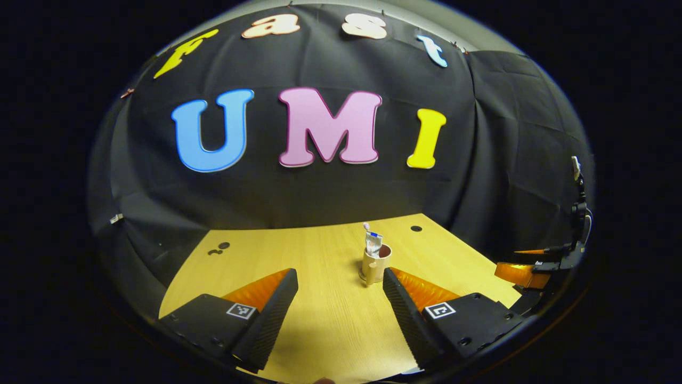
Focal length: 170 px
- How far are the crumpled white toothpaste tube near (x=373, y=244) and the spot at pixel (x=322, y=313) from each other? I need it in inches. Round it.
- about 9 in
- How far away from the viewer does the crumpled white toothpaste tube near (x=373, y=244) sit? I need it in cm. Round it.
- about 38 cm
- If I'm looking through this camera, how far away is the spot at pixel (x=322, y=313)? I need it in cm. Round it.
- about 31 cm
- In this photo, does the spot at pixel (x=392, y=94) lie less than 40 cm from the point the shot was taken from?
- nope
